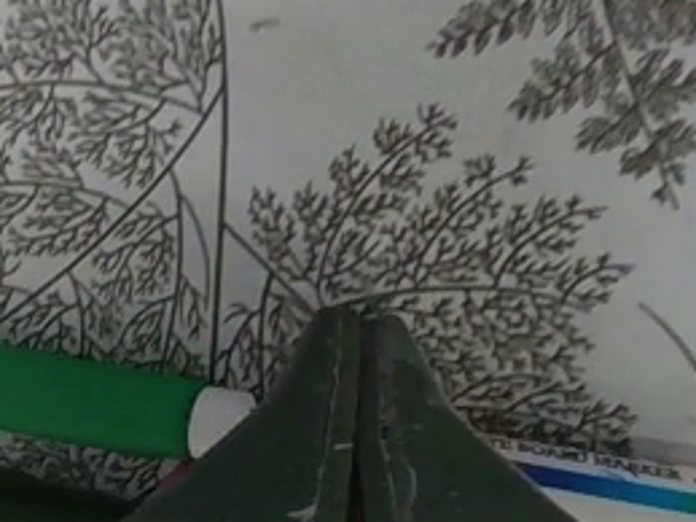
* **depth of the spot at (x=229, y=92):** 14.7 centimeters
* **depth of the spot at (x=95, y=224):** 16.0 centimeters
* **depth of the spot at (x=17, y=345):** 17.2 centimeters
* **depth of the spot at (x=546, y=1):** 13.1 centimeters
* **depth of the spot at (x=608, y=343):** 14.3 centimeters
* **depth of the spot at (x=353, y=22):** 13.9 centimeters
